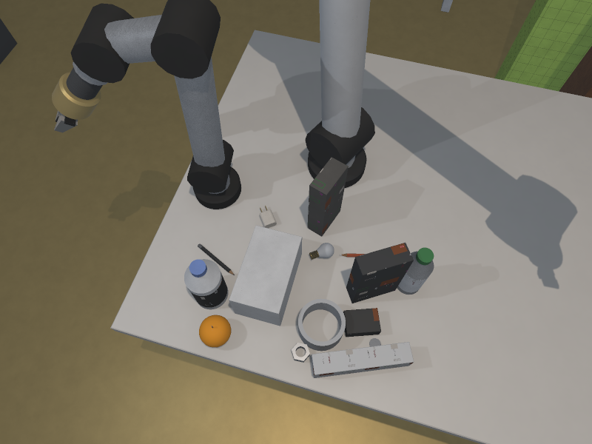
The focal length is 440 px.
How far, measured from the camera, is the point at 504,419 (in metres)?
0.826

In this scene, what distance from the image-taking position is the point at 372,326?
2.877ft

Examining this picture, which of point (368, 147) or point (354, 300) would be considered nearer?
point (354, 300)

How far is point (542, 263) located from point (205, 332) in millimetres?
732

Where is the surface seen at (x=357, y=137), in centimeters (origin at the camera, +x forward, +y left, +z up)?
(94.7, -13.0, 18.1)

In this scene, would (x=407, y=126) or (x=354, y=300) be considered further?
(x=407, y=126)

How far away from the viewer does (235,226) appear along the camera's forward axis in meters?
1.011

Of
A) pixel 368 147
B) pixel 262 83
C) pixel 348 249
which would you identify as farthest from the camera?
pixel 262 83

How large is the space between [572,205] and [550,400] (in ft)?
1.488

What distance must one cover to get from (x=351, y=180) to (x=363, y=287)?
288mm

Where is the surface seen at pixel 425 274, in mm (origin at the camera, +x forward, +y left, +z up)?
(841, -244, -100)

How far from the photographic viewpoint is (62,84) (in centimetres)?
79.1

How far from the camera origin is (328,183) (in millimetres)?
847

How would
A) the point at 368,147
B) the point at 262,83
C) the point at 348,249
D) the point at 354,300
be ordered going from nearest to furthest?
the point at 354,300, the point at 348,249, the point at 368,147, the point at 262,83

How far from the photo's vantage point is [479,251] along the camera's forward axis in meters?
0.982

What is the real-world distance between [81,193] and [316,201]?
1.676m

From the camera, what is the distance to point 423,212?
1.027 m

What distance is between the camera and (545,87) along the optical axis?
2.212 meters

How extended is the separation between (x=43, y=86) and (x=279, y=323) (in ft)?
7.575

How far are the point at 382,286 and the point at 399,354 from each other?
13.2 centimetres

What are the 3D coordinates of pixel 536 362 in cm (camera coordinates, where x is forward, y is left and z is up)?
(87.3, -47.2, -27.6)

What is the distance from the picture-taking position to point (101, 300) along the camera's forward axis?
75.23 inches

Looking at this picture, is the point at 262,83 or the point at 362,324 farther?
the point at 262,83
